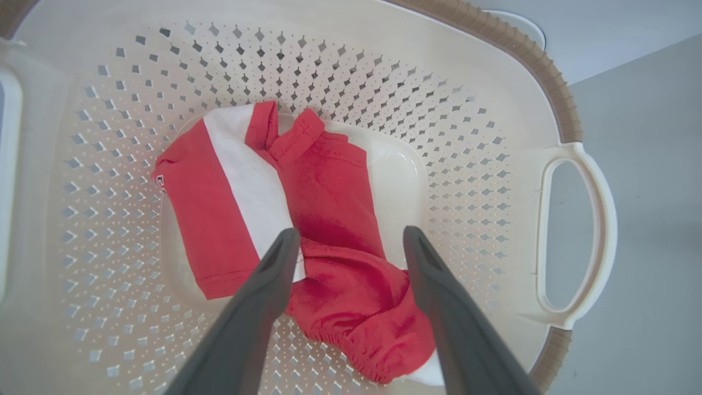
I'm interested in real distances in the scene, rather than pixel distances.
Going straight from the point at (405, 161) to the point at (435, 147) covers 35mm.
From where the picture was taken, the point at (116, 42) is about 137mm away.
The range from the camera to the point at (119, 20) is 127mm.
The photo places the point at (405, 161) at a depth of 237mm.
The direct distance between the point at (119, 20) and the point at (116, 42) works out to 15mm.
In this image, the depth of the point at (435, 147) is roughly 209mm.
